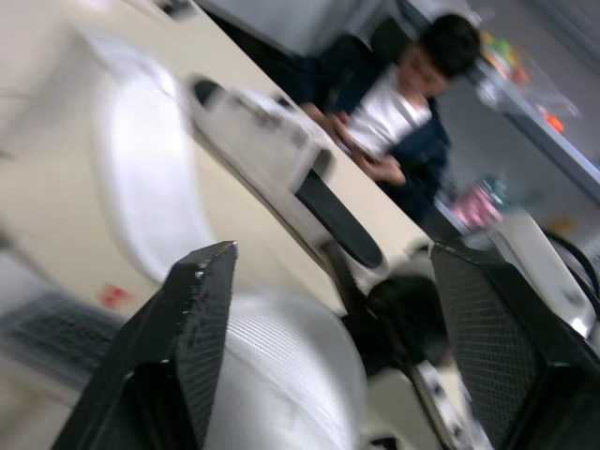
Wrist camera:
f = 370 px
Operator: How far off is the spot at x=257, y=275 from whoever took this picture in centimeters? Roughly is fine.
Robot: 26 centimeters.
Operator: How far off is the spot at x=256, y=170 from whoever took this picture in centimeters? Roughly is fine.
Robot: 34 centimeters.
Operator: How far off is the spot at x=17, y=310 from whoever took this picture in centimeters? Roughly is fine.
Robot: 14 centimeters.
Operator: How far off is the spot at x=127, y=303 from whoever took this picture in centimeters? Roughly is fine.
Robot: 18 centimeters.
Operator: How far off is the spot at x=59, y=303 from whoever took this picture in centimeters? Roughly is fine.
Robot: 16 centimeters.
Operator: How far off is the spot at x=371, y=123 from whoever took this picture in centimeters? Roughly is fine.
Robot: 114 centimeters.
